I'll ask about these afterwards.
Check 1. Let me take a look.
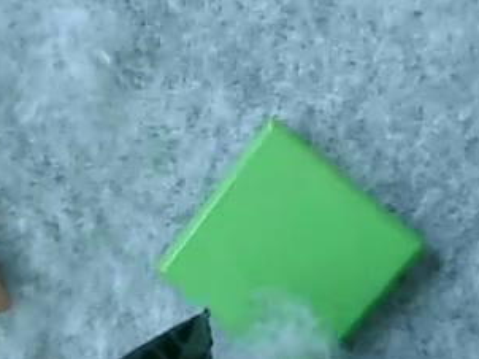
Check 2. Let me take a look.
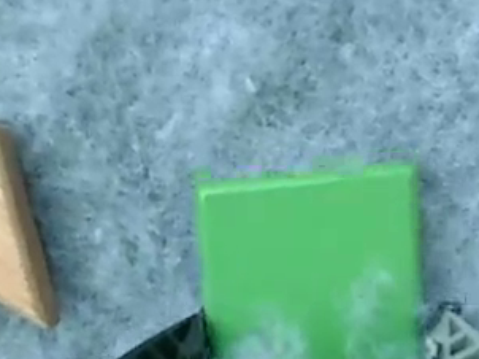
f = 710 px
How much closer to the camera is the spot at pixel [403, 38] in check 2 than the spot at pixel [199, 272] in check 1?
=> 0.8 inches
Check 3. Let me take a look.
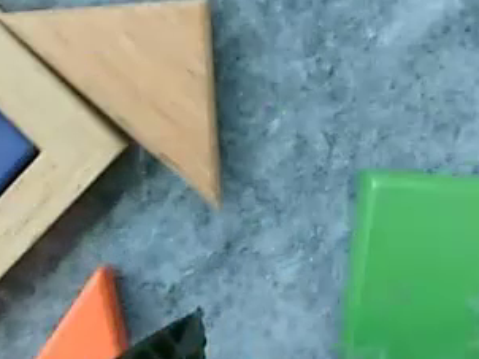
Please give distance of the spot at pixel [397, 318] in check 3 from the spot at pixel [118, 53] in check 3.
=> About 2.6 inches
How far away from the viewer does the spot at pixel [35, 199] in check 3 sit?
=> About 4.7 inches
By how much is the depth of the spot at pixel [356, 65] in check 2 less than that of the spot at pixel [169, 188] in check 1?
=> 0.8 inches
